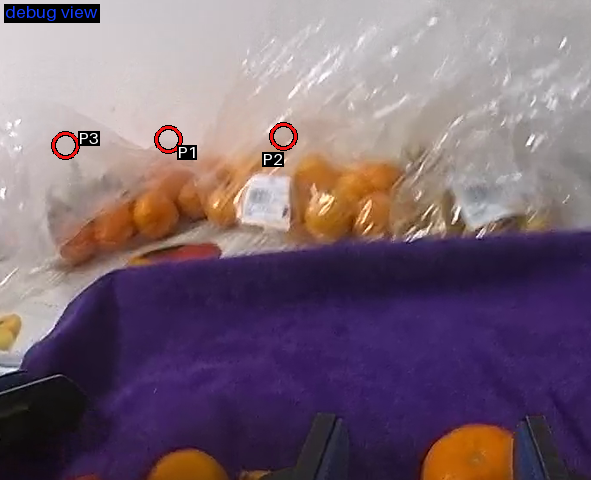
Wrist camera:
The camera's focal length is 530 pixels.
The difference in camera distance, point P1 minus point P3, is 135 mm.
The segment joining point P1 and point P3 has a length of 147 mm.
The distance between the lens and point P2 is 391 mm.
